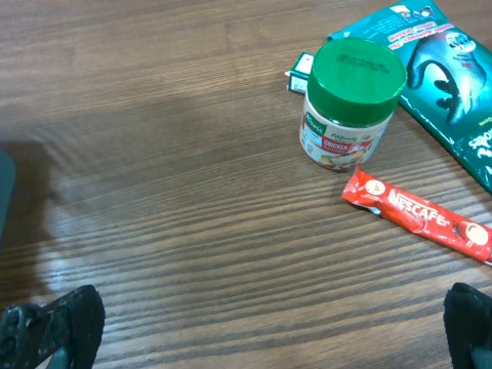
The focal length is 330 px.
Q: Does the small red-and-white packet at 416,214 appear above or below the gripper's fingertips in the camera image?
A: The small red-and-white packet at 416,214 appears above the gripper's fingertips in the camera image.
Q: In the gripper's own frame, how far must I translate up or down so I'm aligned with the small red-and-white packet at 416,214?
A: The TCP, moving up or down in the gripper's own frame to center on the small red-and-white packet at 416,214, needs to go 2.3 inches down.
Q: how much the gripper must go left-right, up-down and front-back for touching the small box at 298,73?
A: Roughly 0.8 inches right, 1.2 inches up and 9.9 inches forward.
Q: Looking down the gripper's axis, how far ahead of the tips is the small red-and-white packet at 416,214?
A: Looks like 5.8 inches.
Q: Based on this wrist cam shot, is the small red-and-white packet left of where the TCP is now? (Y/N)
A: N
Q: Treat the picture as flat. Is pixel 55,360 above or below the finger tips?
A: Pixel 55,360 appears below the finger tips in the picture.
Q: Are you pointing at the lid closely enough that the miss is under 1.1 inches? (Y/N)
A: N
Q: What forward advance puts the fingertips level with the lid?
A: Still 6.4 inches.
